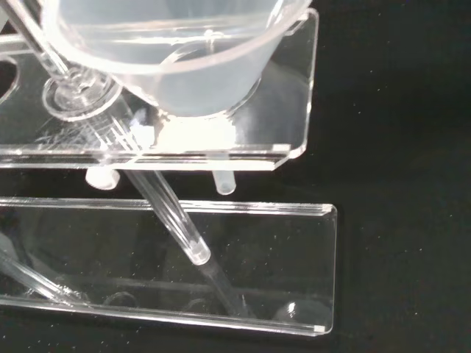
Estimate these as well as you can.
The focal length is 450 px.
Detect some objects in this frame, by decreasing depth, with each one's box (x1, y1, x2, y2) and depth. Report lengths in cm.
- clear acrylic rack: [0, 9, 337, 336], 32.6 cm
- clear glass tube: [126, 171, 211, 265], 26.8 cm
- translucent plastic cup: [42, 0, 311, 117], 19.0 cm

